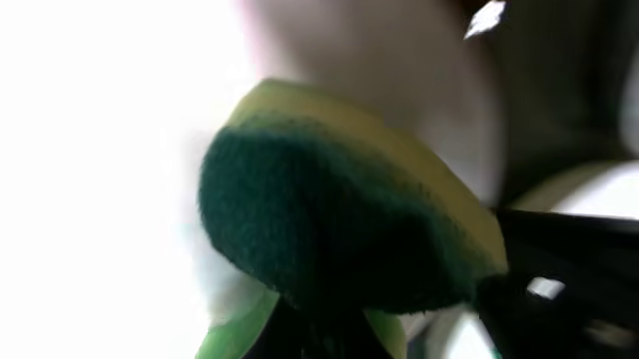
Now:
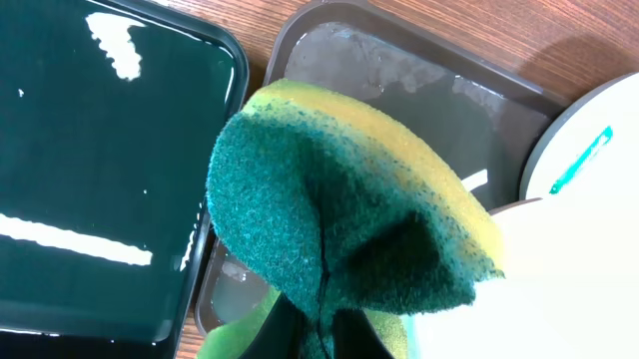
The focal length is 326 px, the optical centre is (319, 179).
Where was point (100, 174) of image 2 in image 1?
out of view
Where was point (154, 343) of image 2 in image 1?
out of view
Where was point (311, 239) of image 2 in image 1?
moved
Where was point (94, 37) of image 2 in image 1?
out of view
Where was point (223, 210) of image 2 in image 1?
moved
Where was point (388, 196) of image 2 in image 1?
moved
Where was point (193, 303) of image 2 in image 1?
out of view
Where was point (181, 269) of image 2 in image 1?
out of view
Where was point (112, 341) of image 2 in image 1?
out of view
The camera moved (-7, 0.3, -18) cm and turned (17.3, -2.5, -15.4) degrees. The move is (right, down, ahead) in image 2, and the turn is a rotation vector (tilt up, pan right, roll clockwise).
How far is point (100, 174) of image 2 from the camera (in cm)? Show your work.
Same point in image 1: out of view, so can't triangulate
Depth ≈ 22.8 cm
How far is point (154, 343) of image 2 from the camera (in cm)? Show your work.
Same point in image 1: out of view, so can't triangulate
Depth ≈ 27.6 cm
